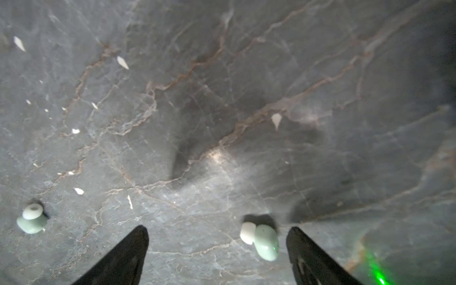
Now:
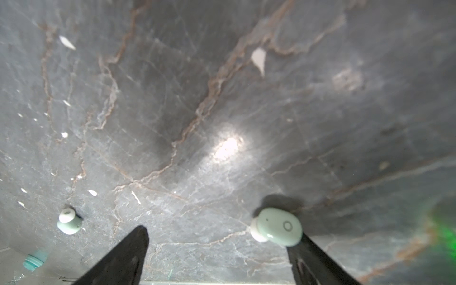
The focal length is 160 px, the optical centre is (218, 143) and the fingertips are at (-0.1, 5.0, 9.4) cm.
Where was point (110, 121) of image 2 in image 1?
[134, 131]
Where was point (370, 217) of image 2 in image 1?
[326, 239]
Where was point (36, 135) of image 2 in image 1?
[38, 124]
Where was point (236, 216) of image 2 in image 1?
[225, 230]
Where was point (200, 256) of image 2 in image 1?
[177, 266]
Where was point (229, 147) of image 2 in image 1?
[237, 173]
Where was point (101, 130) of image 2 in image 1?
[121, 136]
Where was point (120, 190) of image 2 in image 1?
[115, 192]
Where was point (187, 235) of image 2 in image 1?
[171, 244]
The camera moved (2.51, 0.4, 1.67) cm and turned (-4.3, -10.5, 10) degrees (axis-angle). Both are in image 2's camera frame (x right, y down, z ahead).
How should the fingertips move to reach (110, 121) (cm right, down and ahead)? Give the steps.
Match in image 1: (134, 131)
Lens distortion: small
Without the rotation = (134, 131) rotated by (4.3, 10.5, -10) degrees = (166, 132)
Shift in x = 166 - 110 = 56 px
Pixels from centre = 166 - 218 = -52 px
Depth = (focal length × move right - pixels from centre × move ahead) / shift = (160 × 2.51 - (-52) × 1.67) / 56 = (401.6 - (-86.84)) / 56 = 488.44 / 56 = 8.7 cm
Right of the camera = (x - centre x) × depth / focal length = (110 - 218) × 8.7 / 160 = -5.9 cm
Down from the camera = (y - centre y) × depth / focal length = (121 - 143) × 8.7 / 160 = -1.2 cm
Offset = (right, down, depth) - fingertips = (-5.9, -1.2, 8.7) - (-0.1, 5.0, 9.4) = (-5.8, -6.2, -0.7) cm
If I closed now, would that point be between the fingertips? no
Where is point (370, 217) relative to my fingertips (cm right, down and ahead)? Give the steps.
Match in image 1: (326, 239)
Lens distortion: small
Without the rotation = (326, 239) rotated by (4.3, 10.5, -10) degrees = (386, 213)
Shift in x = 386 - 370 = 16 px
Pixels from centre = 386 - 218 = 168 px
Depth = (focal length × move right - pixels from centre × move ahead) / shift = (160 × 2.51 - 168 × 1.67) / 16 = (401.6 - 280.56) / 16 = 121.04 / 16 = 7.6 cm
Right of the camera ≈ 7.2 cm
Down from the camera ≈ 3.3 cm
Offset = (right, down, depth) - fingertips = (7.2, 3.3, 7.6) - (-0.1, 5.0, 9.4) = (7.3, -1.7, -1.8) cm
If I closed now, would that point be between the fingertips? no
